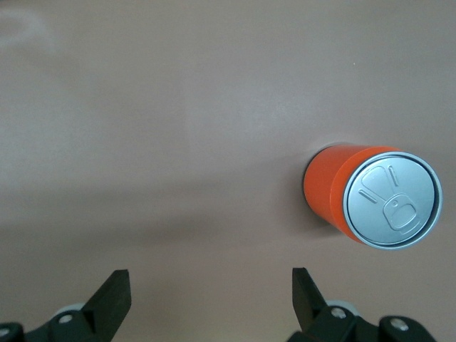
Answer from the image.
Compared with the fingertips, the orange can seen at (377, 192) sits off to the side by 255 millimeters right.
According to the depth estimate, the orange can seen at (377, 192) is 447 millimeters from the camera.
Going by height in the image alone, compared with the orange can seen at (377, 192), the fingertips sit lower.
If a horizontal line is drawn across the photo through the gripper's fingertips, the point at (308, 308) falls below it.
